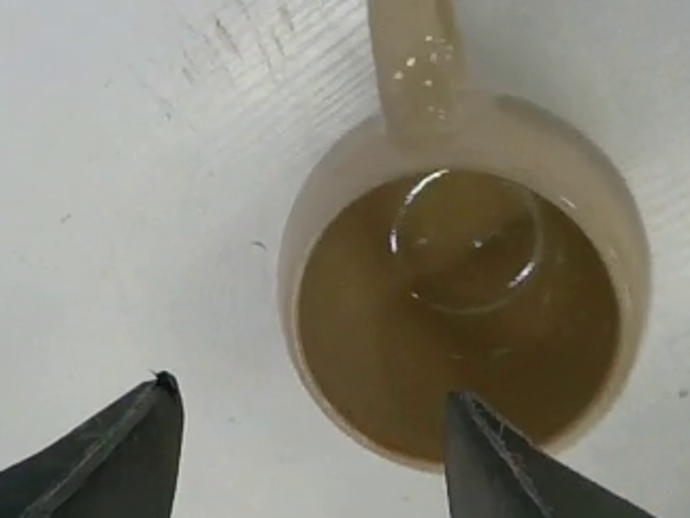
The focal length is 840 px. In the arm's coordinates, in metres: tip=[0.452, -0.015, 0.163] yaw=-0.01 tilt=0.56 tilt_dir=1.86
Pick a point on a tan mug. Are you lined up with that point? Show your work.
Tan mug: at (463, 241)
Going straight down, the gripper lands at: (402, 216)
Gap right in the image ≈ 0.020 m
Gap up in the image ≈ -0.008 m
Image right, in the arm's axes = (cos(yaw), sin(yaw)) = (cos(-0.01), sin(-0.01)) = (1.000, -0.010)
Image up, in the arm's axes = (-sin(yaw), cos(yaw)) = (0.010, 1.000)
Move = gap right × image right + gap up × image up = 0.020 × (1.000, -0.010) + (-0.008) × (0.010, 1.000) = (0.020, -0.008) m
Target = tip + move = (0.452, -0.015) + (0.020, -0.008) = (0.472, -0.023) m
Distance to move = √(0.020² + (-0.008)²) = 0.022 m
Lined up (within 0.02 m)? 0.022 ≥ 0.02, so no
